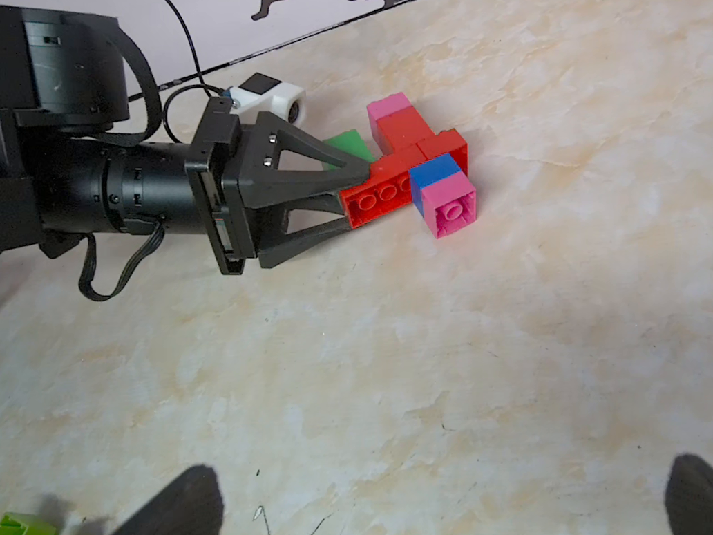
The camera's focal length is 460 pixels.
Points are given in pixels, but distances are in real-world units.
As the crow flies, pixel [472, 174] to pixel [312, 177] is 12 centimetres.
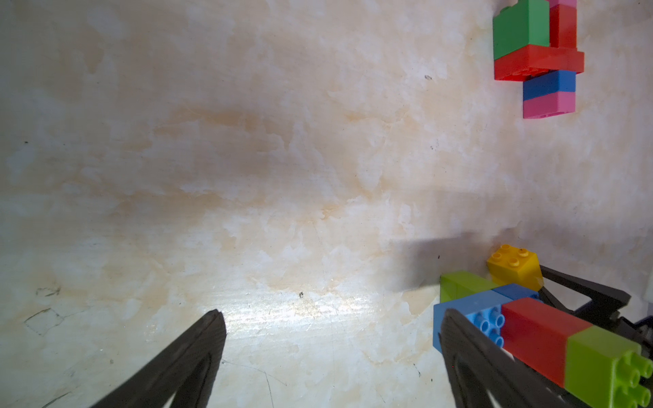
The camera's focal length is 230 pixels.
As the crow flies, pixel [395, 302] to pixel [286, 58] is 21 centimetres.
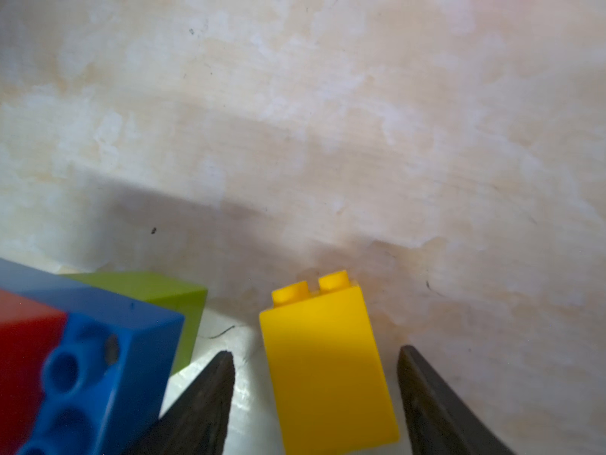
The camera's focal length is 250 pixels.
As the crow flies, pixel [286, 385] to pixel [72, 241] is 13 centimetres.
